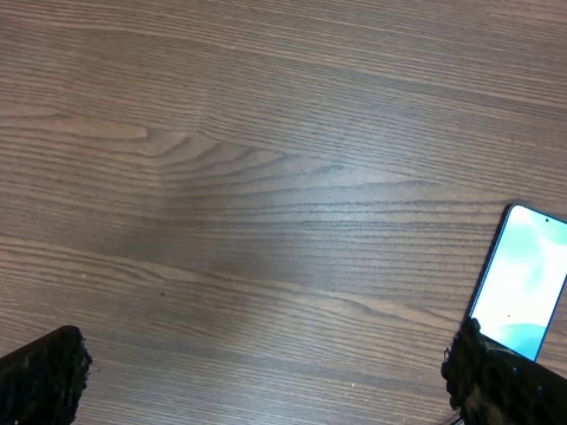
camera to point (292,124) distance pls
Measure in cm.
It's roughly 36.4 cm from the lens.
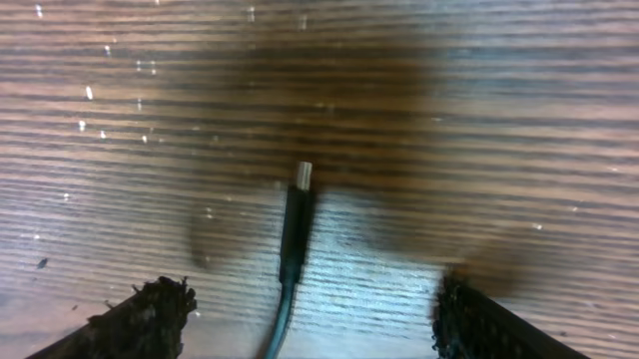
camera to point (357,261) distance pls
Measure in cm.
It's roughly 10.2 cm from the lens.
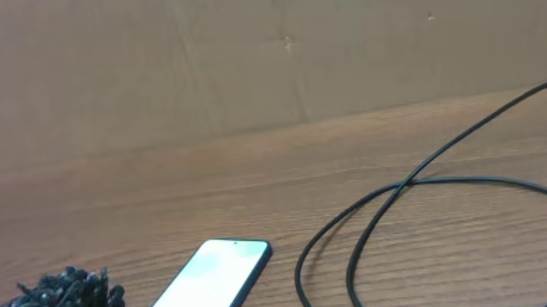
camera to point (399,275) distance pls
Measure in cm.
It's roughly 34.9 cm from the lens.
